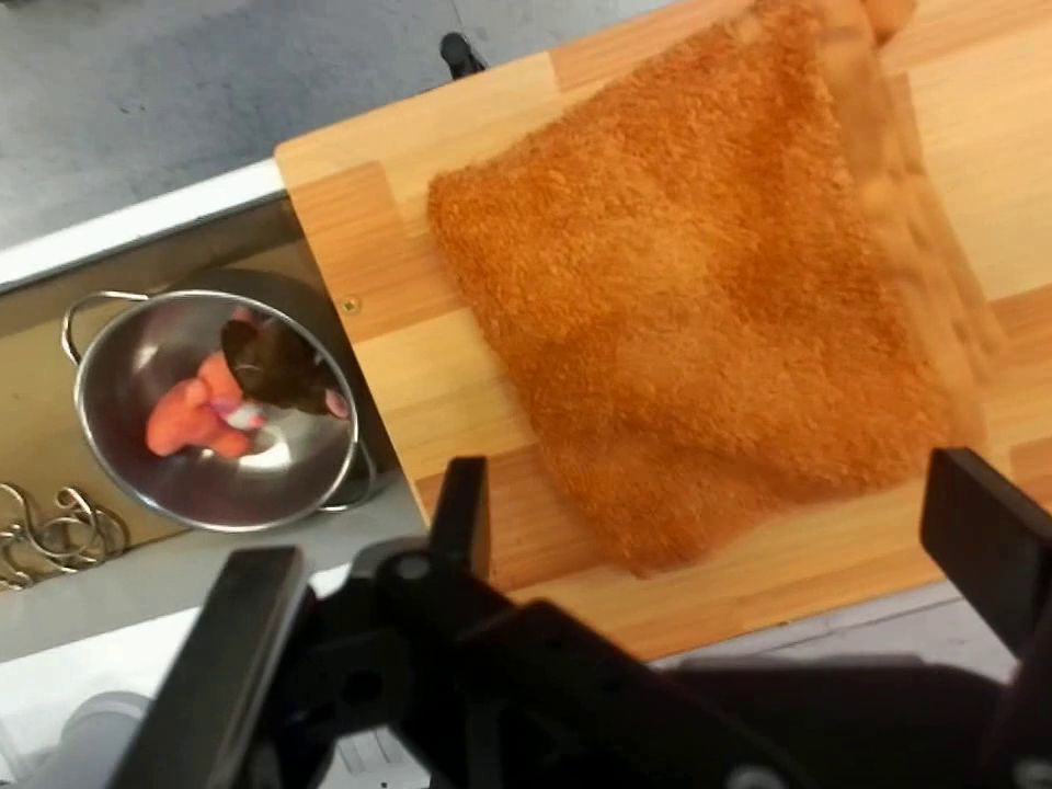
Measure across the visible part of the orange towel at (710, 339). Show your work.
Physical size ≈ 16.8 cm
Opposite edges: (613, 81), (776, 512)
Size in pixels = √((776 - 613)² + (512 - 81)²) = 461 px
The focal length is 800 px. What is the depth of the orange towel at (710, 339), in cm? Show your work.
Distance = focal length · physical size / size in pixels = 800 · 16.8 / 461 = 29.2 cm
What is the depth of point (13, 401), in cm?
40.8
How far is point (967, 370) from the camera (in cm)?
28.8
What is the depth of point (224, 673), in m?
0.091
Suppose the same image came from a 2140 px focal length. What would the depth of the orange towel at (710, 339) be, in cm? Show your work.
Distance = focal length · physical size / size in pixels = 2140 · 16.8 / 461 = 78.0 cm
